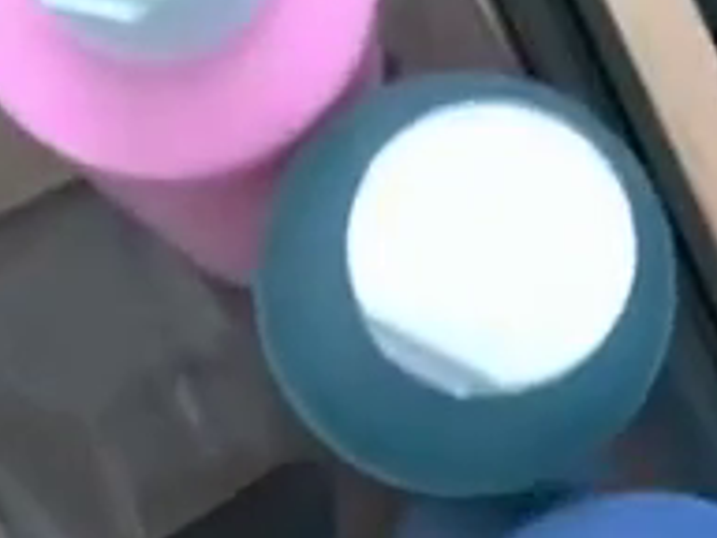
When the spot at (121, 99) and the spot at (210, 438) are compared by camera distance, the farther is the spot at (210, 438).
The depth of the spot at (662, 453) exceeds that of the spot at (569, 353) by 139mm.
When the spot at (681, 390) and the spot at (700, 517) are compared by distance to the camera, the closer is the spot at (700, 517).
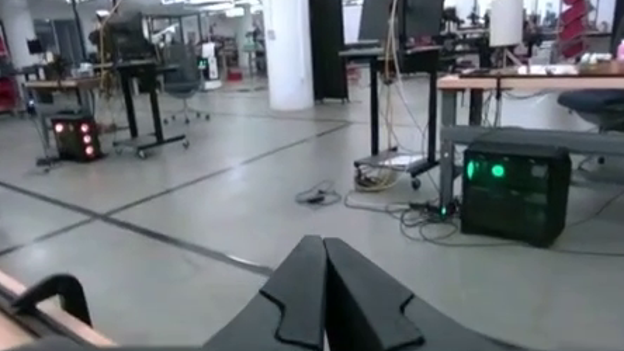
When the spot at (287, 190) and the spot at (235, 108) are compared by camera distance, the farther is the spot at (235, 108).
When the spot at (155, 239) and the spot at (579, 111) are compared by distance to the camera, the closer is the spot at (155, 239).
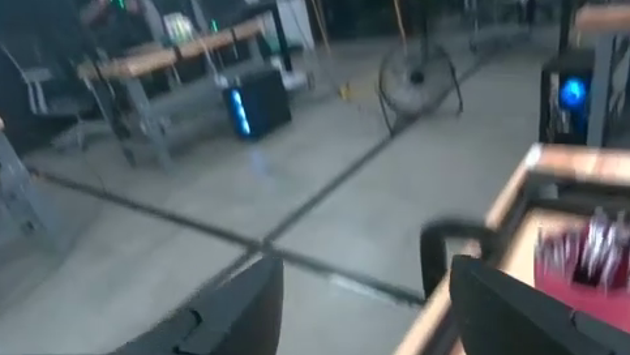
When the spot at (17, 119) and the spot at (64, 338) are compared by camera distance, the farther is the spot at (17, 119).
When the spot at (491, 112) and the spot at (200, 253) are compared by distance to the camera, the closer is the spot at (200, 253).
